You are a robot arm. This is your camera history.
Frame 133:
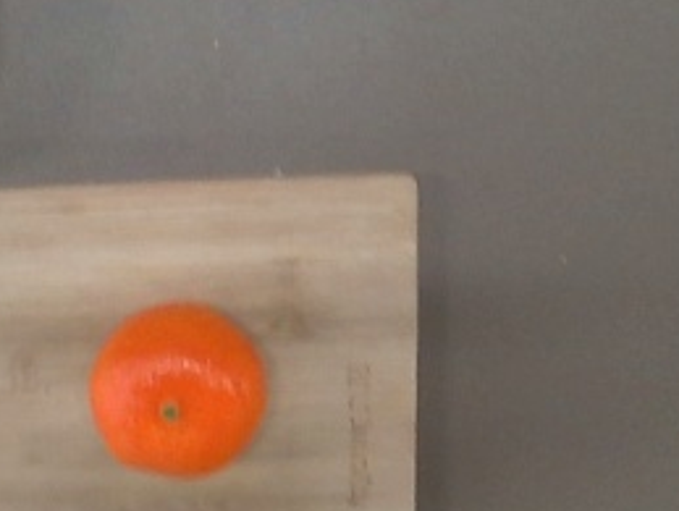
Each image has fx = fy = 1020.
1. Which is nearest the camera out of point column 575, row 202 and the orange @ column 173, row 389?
orange @ column 173, row 389
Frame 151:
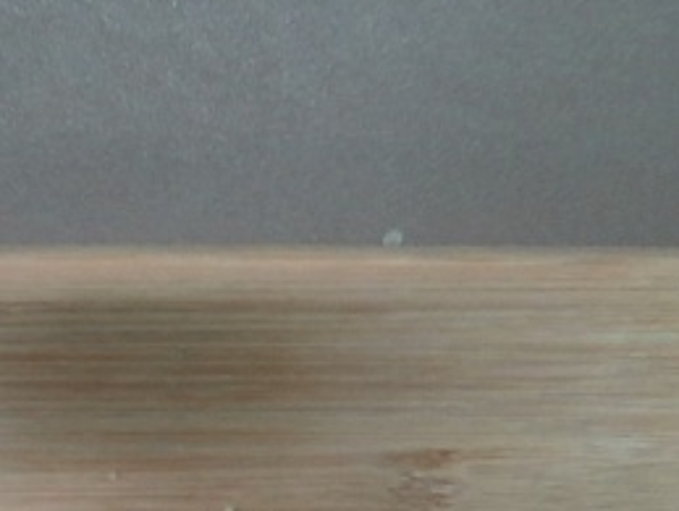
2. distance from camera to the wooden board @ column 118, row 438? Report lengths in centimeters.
16.9
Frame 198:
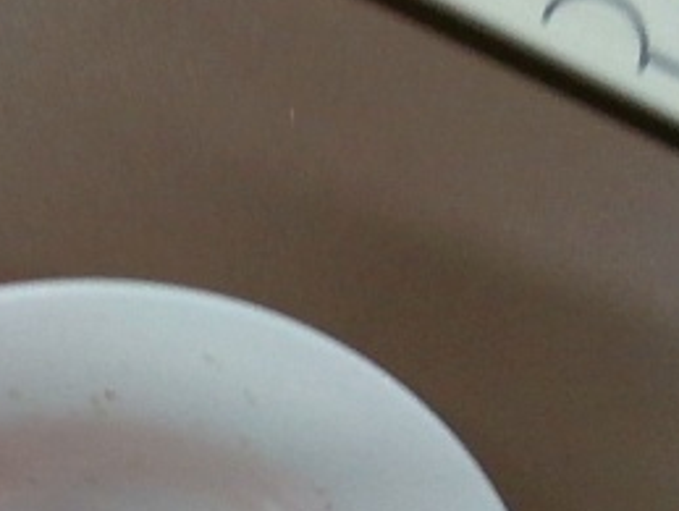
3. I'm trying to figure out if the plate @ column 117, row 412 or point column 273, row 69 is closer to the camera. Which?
plate @ column 117, row 412
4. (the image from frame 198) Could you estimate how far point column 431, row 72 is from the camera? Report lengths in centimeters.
25.1
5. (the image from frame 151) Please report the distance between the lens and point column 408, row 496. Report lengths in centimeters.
17.9
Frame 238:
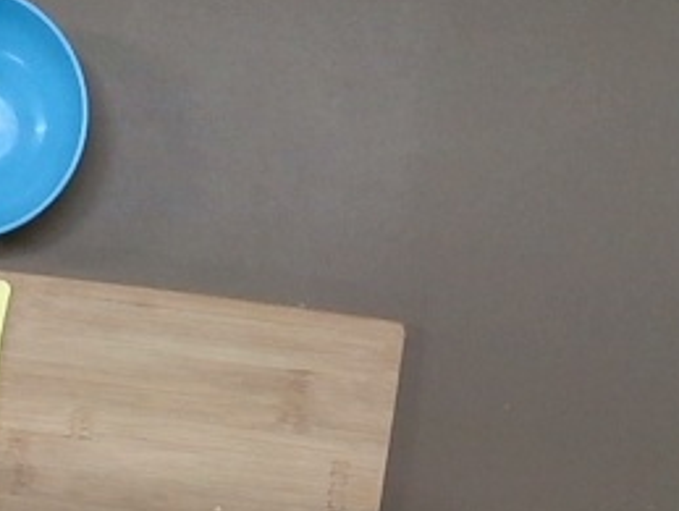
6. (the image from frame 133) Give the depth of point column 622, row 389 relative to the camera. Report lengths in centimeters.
49.5
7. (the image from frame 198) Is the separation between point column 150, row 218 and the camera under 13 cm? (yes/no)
No.
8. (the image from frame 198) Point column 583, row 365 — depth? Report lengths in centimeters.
27.4
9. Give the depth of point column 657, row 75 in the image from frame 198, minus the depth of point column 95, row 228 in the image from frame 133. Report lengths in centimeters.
-16.9
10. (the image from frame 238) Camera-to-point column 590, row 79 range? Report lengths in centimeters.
62.8
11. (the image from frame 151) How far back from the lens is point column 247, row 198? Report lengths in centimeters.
18.6
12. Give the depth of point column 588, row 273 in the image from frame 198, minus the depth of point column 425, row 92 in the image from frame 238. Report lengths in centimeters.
-34.2
